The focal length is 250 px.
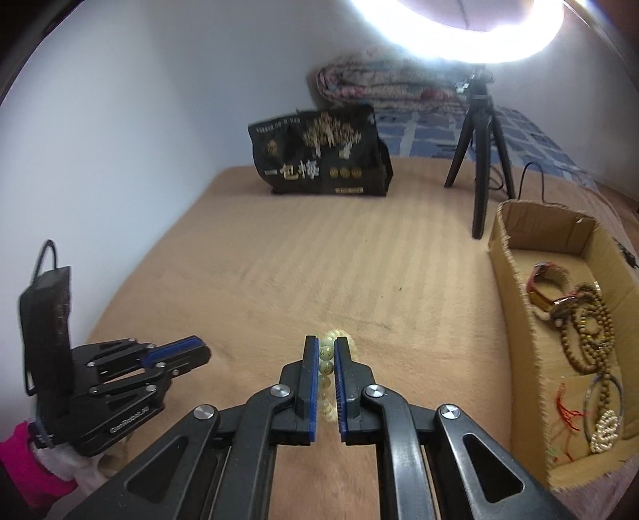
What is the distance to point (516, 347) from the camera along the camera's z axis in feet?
0.464

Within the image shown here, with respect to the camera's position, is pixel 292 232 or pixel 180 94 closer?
pixel 292 232

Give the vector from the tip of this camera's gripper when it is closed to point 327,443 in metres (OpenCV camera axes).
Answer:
(0.004, 0.089, 0.028)

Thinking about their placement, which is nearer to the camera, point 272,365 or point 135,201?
point 272,365

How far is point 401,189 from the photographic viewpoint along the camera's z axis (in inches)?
14.33

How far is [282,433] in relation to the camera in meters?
0.062

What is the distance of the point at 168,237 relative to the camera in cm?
46.5

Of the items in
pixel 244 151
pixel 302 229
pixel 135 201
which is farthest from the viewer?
pixel 244 151

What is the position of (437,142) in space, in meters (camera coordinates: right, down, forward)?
(0.302, -0.351, 0.515)

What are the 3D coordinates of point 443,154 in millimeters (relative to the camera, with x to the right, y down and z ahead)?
(277, -279, 455)

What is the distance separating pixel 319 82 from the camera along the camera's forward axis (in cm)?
80.7

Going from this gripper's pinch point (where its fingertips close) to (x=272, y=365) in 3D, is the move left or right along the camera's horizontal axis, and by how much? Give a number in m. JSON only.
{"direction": "left", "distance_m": 0.047}

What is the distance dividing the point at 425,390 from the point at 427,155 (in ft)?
1.627

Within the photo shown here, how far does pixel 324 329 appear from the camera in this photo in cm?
22.7

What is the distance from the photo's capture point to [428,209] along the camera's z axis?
31.4 cm

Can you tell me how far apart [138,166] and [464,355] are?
0.640 metres

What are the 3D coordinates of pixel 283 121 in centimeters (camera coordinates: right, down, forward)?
(-6.1, -25.4, 33.6)

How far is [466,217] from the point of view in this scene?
0.287 m

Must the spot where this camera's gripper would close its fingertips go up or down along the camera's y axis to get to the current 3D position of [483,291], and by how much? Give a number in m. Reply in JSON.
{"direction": "up", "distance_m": 0.023}

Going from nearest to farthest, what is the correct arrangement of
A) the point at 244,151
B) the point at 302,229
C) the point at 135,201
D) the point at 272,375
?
the point at 272,375
the point at 302,229
the point at 135,201
the point at 244,151

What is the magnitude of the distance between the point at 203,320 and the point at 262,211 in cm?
22.7

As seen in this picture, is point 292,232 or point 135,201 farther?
point 135,201

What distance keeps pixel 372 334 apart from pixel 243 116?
2.399ft

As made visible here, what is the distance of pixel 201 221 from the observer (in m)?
0.461

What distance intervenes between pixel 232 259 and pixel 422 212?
0.279m

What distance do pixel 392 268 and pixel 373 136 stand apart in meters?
0.191

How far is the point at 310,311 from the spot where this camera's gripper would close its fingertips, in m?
0.117
